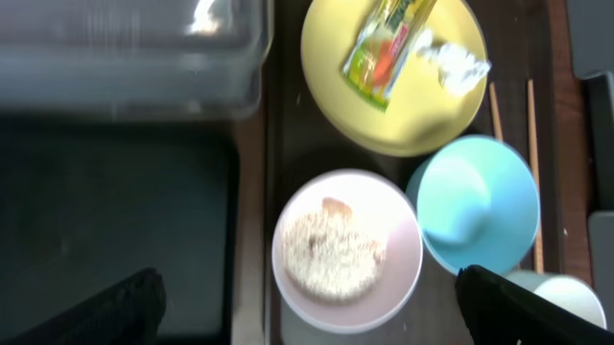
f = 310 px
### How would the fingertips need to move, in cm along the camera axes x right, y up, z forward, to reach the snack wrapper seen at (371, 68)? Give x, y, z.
[6.0, 13.3, 19.9]

